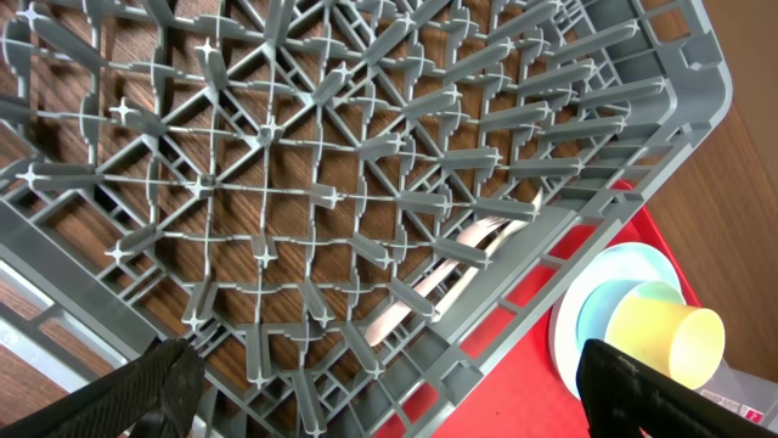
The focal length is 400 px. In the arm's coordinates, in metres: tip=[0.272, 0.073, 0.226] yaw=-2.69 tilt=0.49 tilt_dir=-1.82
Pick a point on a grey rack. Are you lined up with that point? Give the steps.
Grey rack: at (644, 86)
Where the gripper would land: (292, 238)
Offset right in the image ~ 0.304 m
Offset up in the image ~ 0.134 m
Image right, in the arm's axes = (cos(yaw), sin(yaw)) = (cos(-2.69), sin(-2.69)) = (-0.900, -0.436)
Image up, in the arm's axes = (-sin(yaw), cos(yaw)) = (0.436, -0.900)
Move = offset right * image right + offset up * image up = 0.304 * (-0.900, -0.436) + 0.134 * (0.436, -0.900) = (-0.215, -0.253) m
New position = tip + move = (0.272, 0.073) + (-0.215, -0.253) = (0.057, -0.180) m
Distance to move = sqrt((-0.215)**2 + (-0.253)**2) = 0.332 m
Lined up (within 0.02 m)? 0.332 >= 0.02, so no
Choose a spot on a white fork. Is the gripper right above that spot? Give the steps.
White fork: at (479, 230)
Where the gripper would land: (292, 238)
Offset right in the image ~ 0.156 m
Offset up in the image ~ 0.005 m
Image right, in the arm's axes = (cos(yaw), sin(yaw)) = (cos(-2.69), sin(-2.69)) = (-0.900, -0.436)
Image up, in the arm's axes = (-sin(yaw), cos(yaw)) = (0.436, -0.900)
Move = offset right * image right + offset up * image up = 0.156 * (-0.900, -0.436) + 0.005 * (0.436, -0.900) = (-0.138, -0.073) m
New position = tip + move = (0.272, 0.073) + (-0.138, -0.073) = (0.134, 0.000) m
Distance to move = sqrt((-0.138)**2 + (-0.073)**2) = 0.156 m
Lined up (within 0.02 m)? 0.156 >= 0.02, so no
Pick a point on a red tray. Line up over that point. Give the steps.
Red tray: at (519, 405)
Where the gripper would land: (292, 238)
Offset right in the image ~ 0.233 m
Offset up in the image ~ -0.188 m
Image right, in the arm's axes = (cos(yaw), sin(yaw)) = (cos(-2.69), sin(-2.69)) = (-0.900, -0.436)
Image up, in the arm's axes = (-sin(yaw), cos(yaw)) = (0.436, -0.900)
Move = offset right * image right + offset up * image up = 0.233 * (-0.900, -0.436) + (-0.188) * (0.436, -0.900) = (-0.292, 0.068) m
New position = tip + move = (0.272, 0.073) + (-0.292, 0.068) = (-0.020, 0.141) m
Distance to move = sqrt((-0.292)**2 + 0.068**2) = 0.300 m
Lined up before the move (within 0.02 m)? 0.300 >= 0.02, so no
